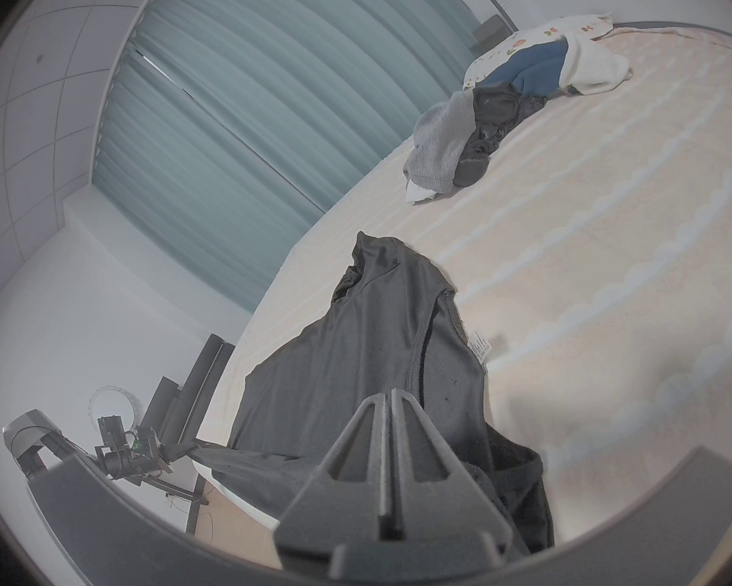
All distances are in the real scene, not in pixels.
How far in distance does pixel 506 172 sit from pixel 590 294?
0.23 metres

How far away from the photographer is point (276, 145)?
139.0cm

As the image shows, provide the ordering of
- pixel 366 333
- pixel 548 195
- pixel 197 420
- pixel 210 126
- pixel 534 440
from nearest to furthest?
pixel 534 440 < pixel 548 195 < pixel 366 333 < pixel 210 126 < pixel 197 420

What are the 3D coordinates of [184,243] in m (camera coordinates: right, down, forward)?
(-1.904, -0.483, 1.963)

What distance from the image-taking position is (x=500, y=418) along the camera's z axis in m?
0.12

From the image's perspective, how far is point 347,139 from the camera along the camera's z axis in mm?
1344

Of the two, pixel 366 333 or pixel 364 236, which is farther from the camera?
pixel 364 236

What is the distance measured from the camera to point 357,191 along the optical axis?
3.530 feet

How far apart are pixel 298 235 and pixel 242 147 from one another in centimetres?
85.2

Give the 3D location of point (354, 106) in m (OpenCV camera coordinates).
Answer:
(-0.096, -1.209, 1.192)

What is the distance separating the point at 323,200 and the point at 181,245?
167.3cm

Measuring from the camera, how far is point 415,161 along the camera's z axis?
1.060 ft

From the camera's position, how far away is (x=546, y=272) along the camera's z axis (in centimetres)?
15.1

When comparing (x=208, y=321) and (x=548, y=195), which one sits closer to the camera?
(x=548, y=195)

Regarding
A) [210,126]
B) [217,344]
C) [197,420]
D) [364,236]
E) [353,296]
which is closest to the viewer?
[353,296]

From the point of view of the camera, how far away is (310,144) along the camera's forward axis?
1380mm

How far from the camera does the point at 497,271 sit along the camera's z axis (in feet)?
0.63

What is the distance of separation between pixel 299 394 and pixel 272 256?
2.01m

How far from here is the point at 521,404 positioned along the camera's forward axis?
12.0 cm

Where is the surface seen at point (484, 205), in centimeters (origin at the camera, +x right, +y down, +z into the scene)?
(15.4, -11.3, 25.8)

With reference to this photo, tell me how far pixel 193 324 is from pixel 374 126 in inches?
97.03

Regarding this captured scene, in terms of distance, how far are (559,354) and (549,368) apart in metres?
0.01

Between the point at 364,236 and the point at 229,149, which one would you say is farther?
the point at 229,149
